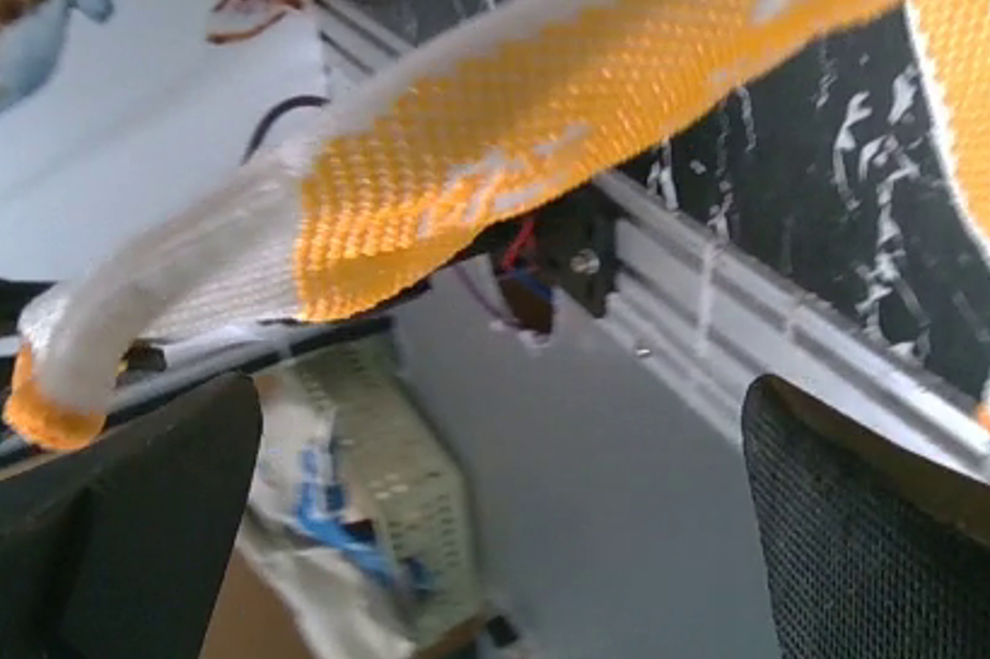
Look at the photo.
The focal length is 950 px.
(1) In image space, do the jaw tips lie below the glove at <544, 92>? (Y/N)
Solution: Y.
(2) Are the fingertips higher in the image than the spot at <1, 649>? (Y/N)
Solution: Y.
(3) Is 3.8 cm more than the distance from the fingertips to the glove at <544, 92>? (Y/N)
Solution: N.
